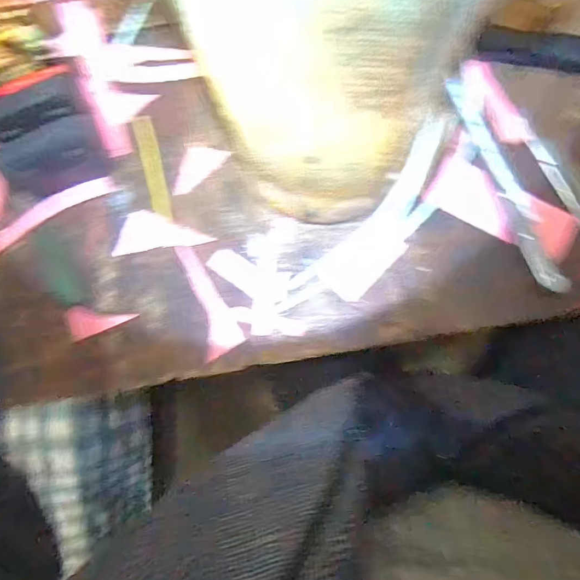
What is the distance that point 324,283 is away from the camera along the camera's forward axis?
42.5 centimetres

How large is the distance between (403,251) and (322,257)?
0.275 ft

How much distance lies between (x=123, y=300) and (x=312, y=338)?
0.678 feet

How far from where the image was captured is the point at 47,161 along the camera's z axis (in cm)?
44.7

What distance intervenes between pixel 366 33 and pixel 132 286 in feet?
1.11

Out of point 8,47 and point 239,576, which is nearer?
point 239,576

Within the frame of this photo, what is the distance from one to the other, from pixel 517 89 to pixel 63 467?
79.7cm

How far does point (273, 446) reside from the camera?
20.0 cm

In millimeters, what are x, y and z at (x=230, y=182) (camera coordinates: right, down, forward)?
(-65, -118, 451)

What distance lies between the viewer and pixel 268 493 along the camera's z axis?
0.19 m

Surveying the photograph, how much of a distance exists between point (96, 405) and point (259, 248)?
45.0cm

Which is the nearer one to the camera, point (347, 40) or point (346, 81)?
point (347, 40)

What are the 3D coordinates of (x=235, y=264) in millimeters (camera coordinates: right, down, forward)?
(-58, -27, 435)

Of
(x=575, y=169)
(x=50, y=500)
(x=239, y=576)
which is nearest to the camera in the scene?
(x=239, y=576)

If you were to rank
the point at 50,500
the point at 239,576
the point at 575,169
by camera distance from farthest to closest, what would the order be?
the point at 50,500 → the point at 575,169 → the point at 239,576

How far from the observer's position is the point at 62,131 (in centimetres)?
44.9

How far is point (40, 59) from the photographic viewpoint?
406mm

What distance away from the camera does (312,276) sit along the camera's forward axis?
0.43 meters

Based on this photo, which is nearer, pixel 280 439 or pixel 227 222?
pixel 280 439

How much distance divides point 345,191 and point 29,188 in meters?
0.34

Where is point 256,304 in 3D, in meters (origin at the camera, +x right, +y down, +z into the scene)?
(-0.035, 0.015, 0.429)

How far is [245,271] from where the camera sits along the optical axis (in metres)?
0.43

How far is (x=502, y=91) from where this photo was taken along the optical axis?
1.431ft
